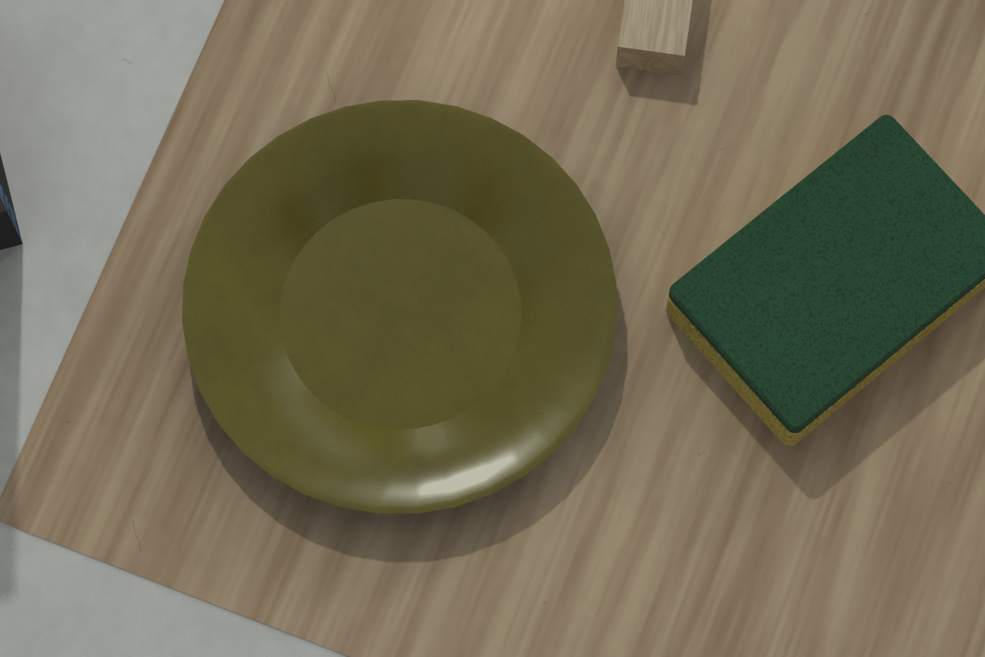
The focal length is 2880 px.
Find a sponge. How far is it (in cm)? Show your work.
Position in the image: (834, 280)
Endpoints: (722, 374), (953, 182)
Apparent span = sqrt((953 - 722)^2 + (374 - 182)^2) = 300 px
Actual span ≈ 11.0 cm
Depth = focal length * actual span / apparent span = 2880 * 11.0 / 300 = 105.6 cm
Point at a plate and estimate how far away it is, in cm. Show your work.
Position in the image: (399, 306)
Endpoints: (182, 306), (616, 306)
Apparent span = 616 - 182 = 434 px
Actual span ≈ 15.7 cm
Depth = focal length * actual span / apparent span = 2880 * 15.7 / 434 = 104.2 cm
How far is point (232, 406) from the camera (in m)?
1.030
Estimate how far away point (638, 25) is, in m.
1.070
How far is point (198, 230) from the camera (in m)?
1.048
